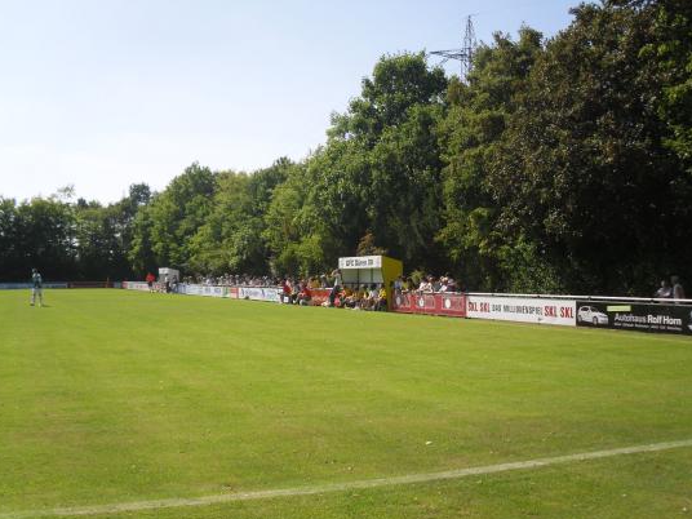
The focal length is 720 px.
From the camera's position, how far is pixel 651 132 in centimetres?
2721

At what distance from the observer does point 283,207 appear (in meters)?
74.2

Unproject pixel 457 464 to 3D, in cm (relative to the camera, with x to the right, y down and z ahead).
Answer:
(117, 214, 749)

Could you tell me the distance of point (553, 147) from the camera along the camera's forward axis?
29.7m

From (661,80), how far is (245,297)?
39.0 meters

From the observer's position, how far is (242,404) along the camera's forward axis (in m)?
10.8

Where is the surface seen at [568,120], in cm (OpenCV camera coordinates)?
(888, -553, 2883)

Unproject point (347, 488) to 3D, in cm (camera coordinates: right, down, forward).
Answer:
(2, 213, 665)

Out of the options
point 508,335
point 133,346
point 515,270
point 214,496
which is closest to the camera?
point 214,496

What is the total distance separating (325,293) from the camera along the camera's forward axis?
1767 inches

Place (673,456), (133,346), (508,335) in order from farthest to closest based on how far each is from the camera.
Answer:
(508,335)
(133,346)
(673,456)

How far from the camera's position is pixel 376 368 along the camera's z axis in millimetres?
14838

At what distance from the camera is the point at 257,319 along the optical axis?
2995 centimetres

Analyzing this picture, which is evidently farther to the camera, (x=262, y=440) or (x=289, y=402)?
(x=289, y=402)

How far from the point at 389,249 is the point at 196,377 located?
4115 centimetres

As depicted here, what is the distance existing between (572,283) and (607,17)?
11.9m

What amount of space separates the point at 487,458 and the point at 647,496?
69.7 inches

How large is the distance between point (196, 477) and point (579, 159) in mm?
24050

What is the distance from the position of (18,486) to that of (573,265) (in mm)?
29957

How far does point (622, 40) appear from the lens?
27.5 meters

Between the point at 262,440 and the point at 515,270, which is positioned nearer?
the point at 262,440

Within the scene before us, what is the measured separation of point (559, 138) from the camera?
94.5 ft

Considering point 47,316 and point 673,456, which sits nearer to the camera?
point 673,456
